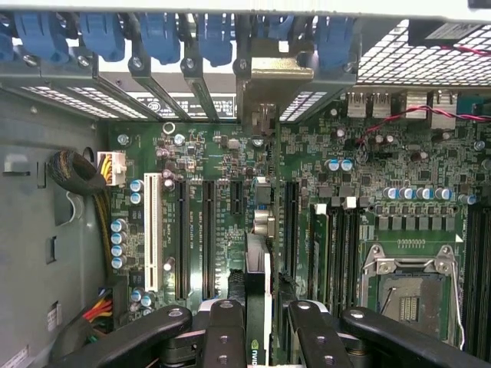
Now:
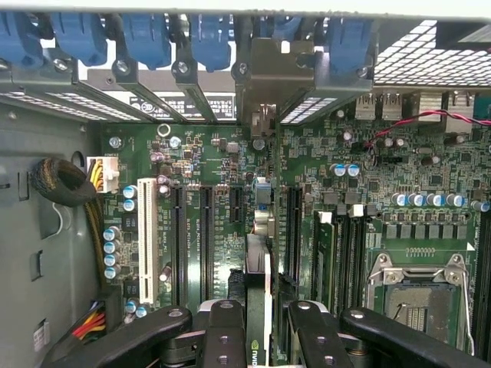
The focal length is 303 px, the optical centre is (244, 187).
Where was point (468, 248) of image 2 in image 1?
[456, 240]
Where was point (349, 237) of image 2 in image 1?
[343, 229]
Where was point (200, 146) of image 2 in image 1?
[203, 142]
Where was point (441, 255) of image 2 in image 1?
[431, 246]
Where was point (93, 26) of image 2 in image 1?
[114, 27]
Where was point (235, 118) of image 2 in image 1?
[236, 117]
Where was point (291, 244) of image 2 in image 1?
[288, 237]
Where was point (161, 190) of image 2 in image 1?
[166, 184]
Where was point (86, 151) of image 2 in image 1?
[95, 147]
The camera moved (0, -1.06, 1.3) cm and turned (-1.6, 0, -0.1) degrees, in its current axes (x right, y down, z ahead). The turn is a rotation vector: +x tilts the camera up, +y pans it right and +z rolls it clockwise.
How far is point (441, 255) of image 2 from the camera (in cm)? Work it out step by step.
Same point in image 1: (431, 246)
Lens distortion: small
Corrected for the turn = (431, 246) rotated by (1.6, 0, 0.1) degrees = (430, 238)
Parallax in y = 238 - 255 = -17 px
Pixels from centre = 238 - 187 = 51 px
Depth = (focal length * move down - pixels from centre * move ahead) / parallax = (303 * (-1.06) - 51 * 1.3) / (-17) = (-321.18 - 66.3) / (-17) = -387.48 / (-17) = 22.8 cm
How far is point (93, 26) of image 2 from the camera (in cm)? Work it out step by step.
Same point in image 1: (114, 27)
Lens distortion: small
Corrected for the turn = (114, 27) rotated by (1.6, 0, 0.1) degrees = (112, 16)
Parallax in x = 112 - 93 = 19 px
Pixels from centre = 112 - 244 = -132 px
Depth = (focal length * move right - pixels from centre * move ahead) / parallax = (303 * 0 - (-132) * 1.3) / 19 = (0 - (-171.6)) / 19 = 171.6 / 19 = 9.0 cm
